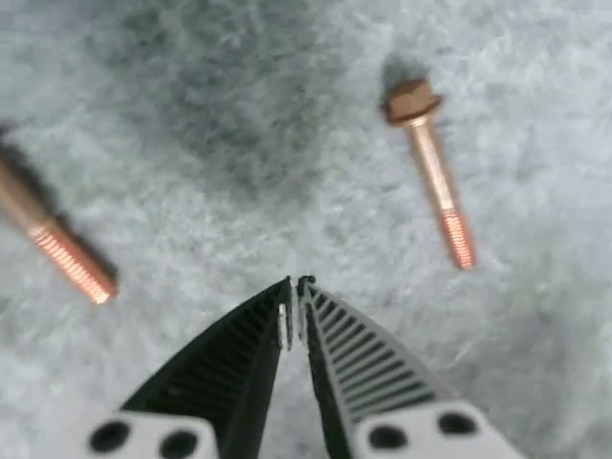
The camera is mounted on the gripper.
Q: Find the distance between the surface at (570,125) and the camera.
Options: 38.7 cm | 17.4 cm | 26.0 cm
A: 17.4 cm
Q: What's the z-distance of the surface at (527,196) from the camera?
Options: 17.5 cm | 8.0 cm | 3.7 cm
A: 17.5 cm
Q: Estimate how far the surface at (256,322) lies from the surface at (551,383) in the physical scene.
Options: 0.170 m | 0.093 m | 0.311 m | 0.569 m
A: 0.170 m
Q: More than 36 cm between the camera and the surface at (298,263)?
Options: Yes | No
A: No
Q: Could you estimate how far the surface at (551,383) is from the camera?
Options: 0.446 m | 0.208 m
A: 0.208 m
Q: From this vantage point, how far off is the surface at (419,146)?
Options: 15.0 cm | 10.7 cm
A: 15.0 cm
